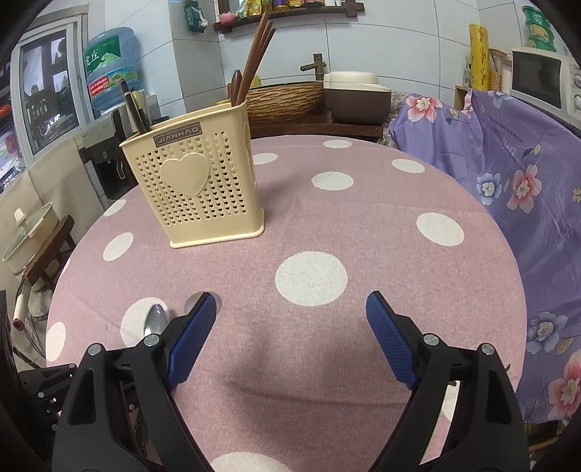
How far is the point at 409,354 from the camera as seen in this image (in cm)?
6.4

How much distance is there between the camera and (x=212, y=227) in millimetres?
260

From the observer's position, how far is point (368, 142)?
0.506m

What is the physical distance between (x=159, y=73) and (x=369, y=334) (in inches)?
45.70

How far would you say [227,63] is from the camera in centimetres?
94.8

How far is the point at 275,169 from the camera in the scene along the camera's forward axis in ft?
1.380

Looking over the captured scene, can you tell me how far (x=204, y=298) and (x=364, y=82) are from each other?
721 millimetres

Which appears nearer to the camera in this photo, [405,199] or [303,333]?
[303,333]

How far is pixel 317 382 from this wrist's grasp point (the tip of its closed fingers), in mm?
76

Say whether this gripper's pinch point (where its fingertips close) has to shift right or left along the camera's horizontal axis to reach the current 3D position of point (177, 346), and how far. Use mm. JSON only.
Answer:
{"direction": "left", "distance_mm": 44}

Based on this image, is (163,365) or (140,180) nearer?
(163,365)

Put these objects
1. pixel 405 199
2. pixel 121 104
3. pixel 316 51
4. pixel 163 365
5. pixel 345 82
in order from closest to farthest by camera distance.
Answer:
pixel 163 365 < pixel 405 199 < pixel 345 82 < pixel 121 104 < pixel 316 51

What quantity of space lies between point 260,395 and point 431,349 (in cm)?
12.9

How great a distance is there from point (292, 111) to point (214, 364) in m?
0.814

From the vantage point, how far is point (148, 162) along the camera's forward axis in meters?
0.191

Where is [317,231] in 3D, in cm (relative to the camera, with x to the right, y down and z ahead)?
(3.1, -0.3, 26.9)

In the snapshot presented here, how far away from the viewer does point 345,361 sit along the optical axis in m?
0.149

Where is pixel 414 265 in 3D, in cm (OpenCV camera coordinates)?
(13.1, 3.3, 21.0)

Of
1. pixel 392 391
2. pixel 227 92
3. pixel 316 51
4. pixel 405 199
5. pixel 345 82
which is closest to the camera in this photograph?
pixel 392 391

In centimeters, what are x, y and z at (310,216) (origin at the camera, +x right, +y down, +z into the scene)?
(2.6, -2.3, 29.4)

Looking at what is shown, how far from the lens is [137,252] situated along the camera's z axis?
276 millimetres

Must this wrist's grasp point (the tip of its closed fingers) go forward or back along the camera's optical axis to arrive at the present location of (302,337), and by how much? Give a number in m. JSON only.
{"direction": "forward", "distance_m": 0.041}

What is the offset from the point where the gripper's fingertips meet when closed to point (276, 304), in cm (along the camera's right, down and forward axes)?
(-1.4, 2.8, 6.9)

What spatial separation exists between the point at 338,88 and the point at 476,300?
0.674 meters

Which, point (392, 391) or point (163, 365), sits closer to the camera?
point (163, 365)

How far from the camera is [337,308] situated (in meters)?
0.187

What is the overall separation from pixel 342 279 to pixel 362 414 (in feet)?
0.422
